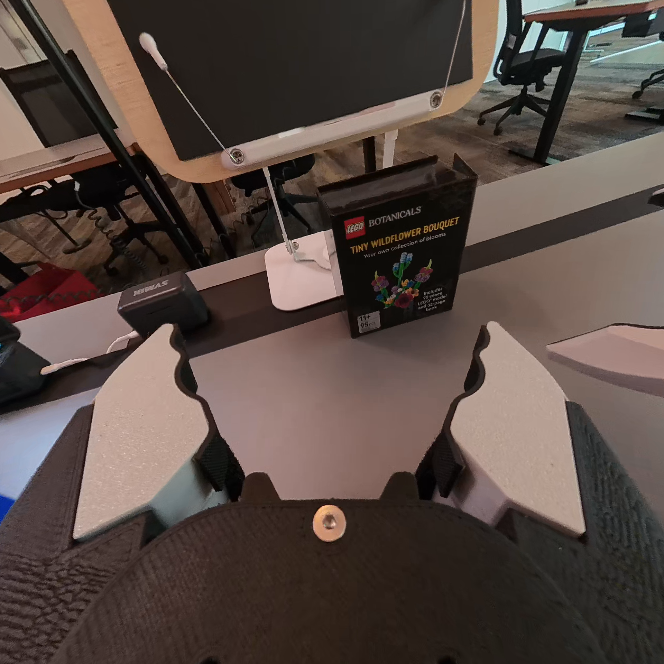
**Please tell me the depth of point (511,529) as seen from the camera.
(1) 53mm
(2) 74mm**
1

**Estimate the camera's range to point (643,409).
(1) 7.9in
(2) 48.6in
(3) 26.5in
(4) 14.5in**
1

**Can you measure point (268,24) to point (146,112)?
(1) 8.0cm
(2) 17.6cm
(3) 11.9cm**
3

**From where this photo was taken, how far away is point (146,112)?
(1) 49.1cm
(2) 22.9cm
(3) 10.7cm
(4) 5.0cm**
2

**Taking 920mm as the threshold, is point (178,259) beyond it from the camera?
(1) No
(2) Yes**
2

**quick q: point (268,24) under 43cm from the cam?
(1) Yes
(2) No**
1

